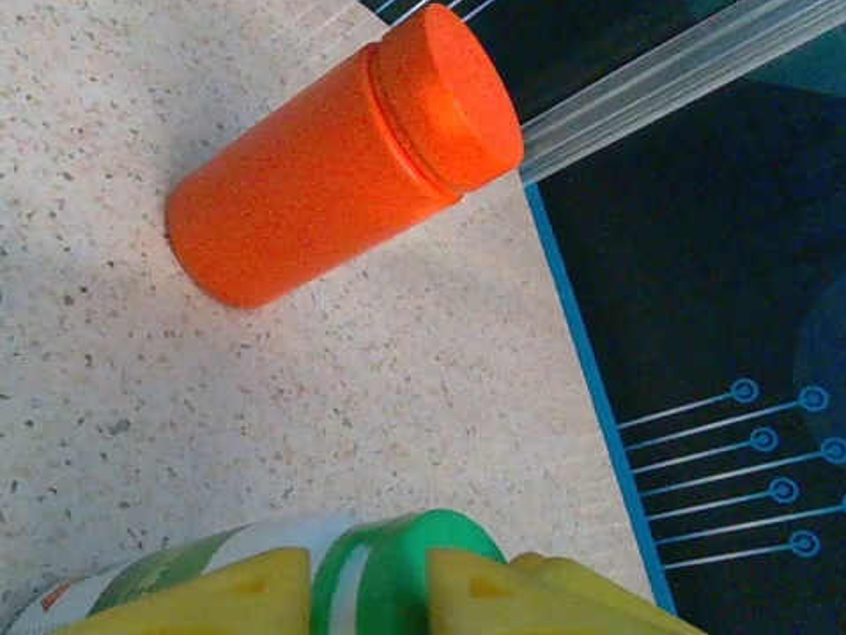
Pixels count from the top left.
Query: the orange bottle how wide
Answer in centimetres. Round it. Tell me briefly.
Result: Around 5 centimetres across.
Query: What is the distance between the camera and the orange bottle? Answer in centimetres. Round it. Tell me briefly.
Result: Close to 18 centimetres.
Query: Measure longest side of the orange bottle. Answer in centimetres. Round it. Tell me briefly.
Result: around 11 centimetres
